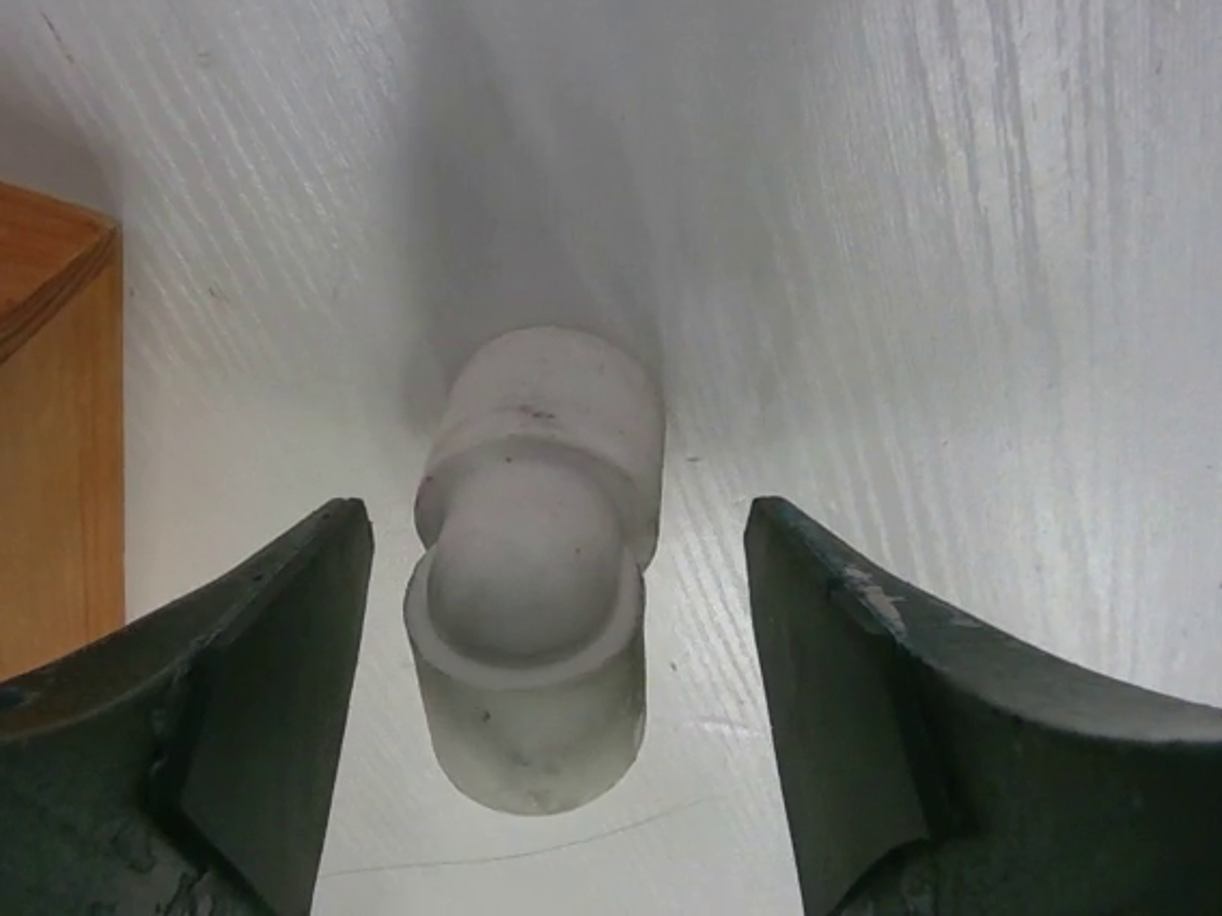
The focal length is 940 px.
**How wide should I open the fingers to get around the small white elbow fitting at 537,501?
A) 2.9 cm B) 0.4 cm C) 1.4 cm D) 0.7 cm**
A

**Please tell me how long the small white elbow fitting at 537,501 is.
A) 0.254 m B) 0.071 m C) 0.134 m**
B

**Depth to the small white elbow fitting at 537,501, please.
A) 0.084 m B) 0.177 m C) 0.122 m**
C

